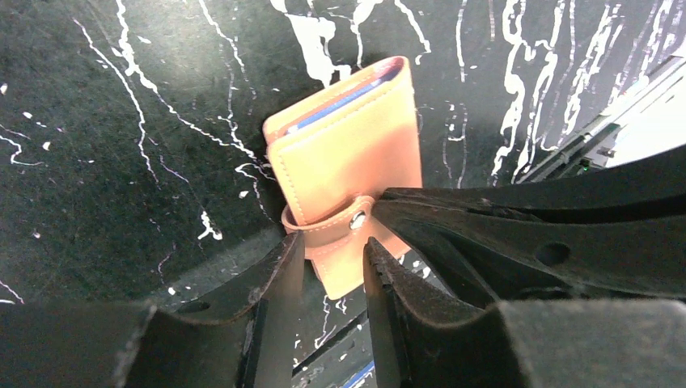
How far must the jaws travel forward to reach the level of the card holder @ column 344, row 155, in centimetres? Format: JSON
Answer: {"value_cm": 2.3}
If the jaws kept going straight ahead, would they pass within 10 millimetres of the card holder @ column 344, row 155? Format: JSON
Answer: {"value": false}
